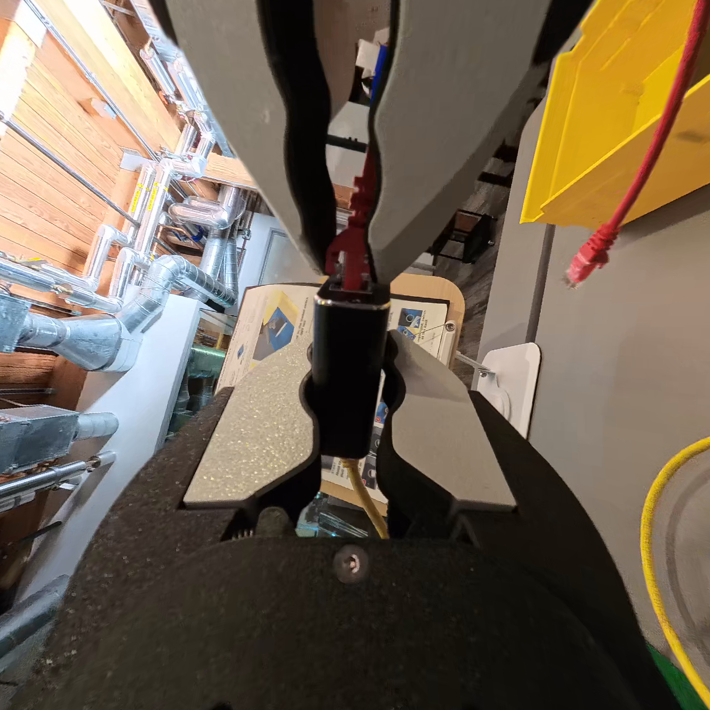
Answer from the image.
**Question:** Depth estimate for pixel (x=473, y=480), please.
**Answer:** I'd say 7 centimetres.

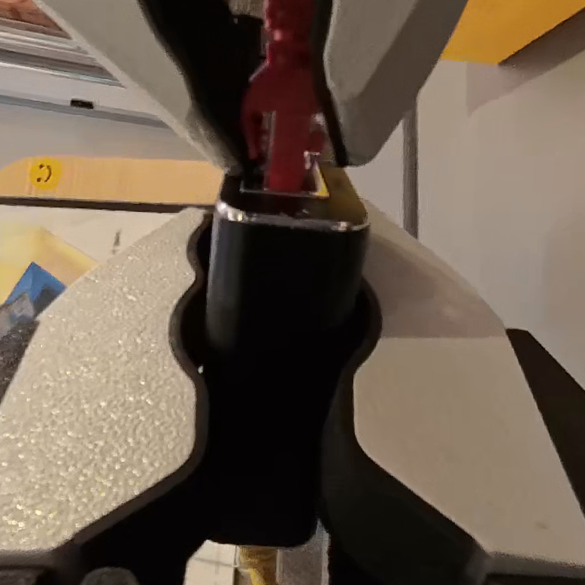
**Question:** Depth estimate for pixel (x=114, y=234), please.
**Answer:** I'd say 43 centimetres.

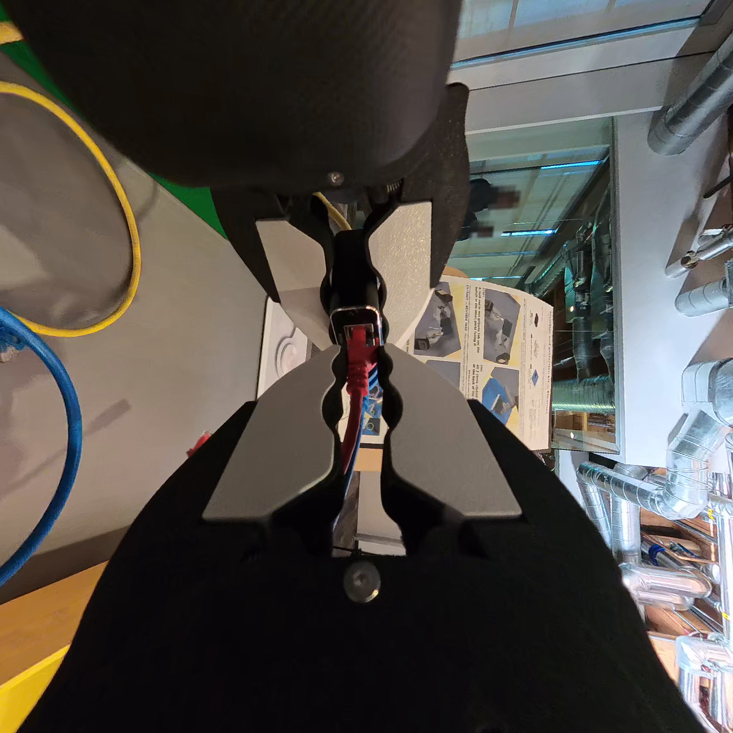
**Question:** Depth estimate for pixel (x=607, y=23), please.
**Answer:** I'd say 233 centimetres.

